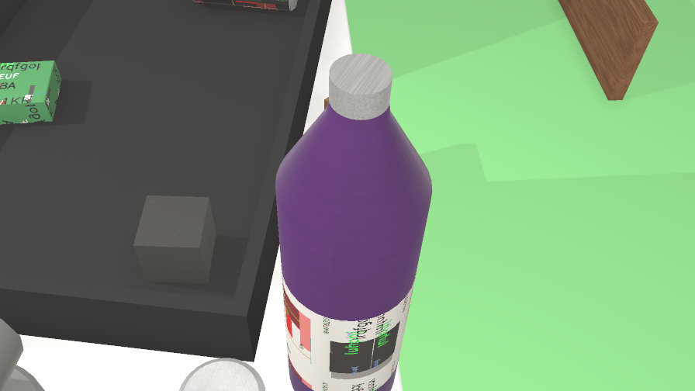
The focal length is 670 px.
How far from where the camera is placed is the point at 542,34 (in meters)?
2.259

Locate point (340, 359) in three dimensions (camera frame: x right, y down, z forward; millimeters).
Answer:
(-4, 109, 446)

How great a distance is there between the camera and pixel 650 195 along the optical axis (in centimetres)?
181.0

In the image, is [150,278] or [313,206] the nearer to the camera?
[313,206]

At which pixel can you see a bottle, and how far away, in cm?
(350, 234), 34.5 cm

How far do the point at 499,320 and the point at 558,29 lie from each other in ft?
3.888

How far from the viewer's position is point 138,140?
707 mm

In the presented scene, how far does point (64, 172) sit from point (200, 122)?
147 millimetres

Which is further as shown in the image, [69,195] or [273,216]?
[69,195]

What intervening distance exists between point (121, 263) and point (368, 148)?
0.364m

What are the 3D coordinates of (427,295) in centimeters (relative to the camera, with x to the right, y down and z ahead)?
(19.0, 23.8, 158.3)

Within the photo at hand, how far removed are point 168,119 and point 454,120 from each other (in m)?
1.352

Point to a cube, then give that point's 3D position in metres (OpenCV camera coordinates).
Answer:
(175, 239), at (-0.144, 0.037, 0.560)

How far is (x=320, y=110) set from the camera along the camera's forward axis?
0.751m

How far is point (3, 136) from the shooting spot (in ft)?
2.313

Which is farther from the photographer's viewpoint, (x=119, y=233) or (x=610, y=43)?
(x=610, y=43)

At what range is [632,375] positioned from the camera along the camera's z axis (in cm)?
147.1

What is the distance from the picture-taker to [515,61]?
216.1 centimetres

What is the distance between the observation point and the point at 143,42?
814mm
